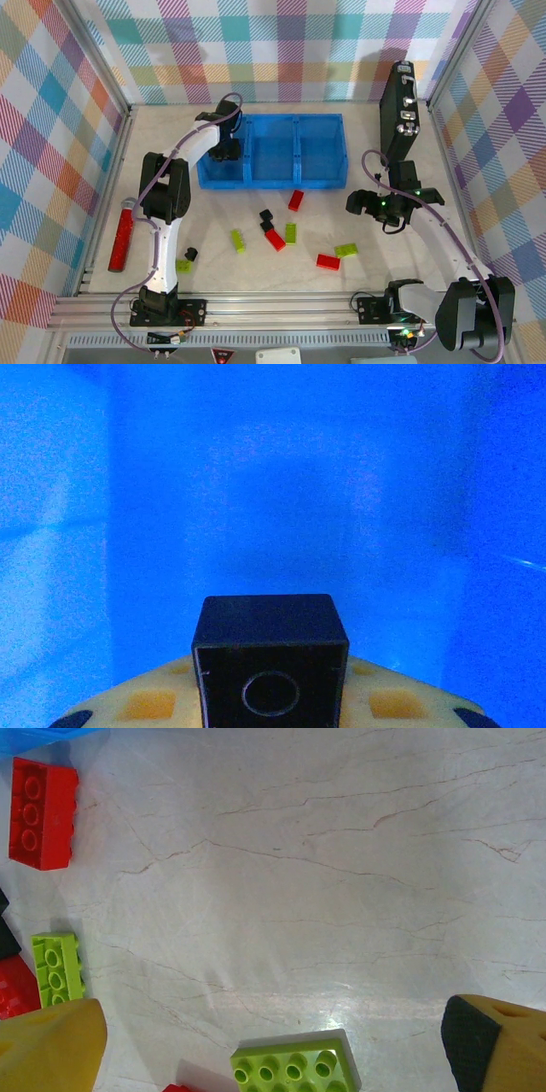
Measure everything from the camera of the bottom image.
Counting only the direction the gripper points, the lime-green brick at [297, 1071] is ahead of the jaw tips by 6 centimetres.
To face the lime-green brick at [297, 1071] head-on, the hand should translate 1 centimetre to the right and 10 centimetres down.
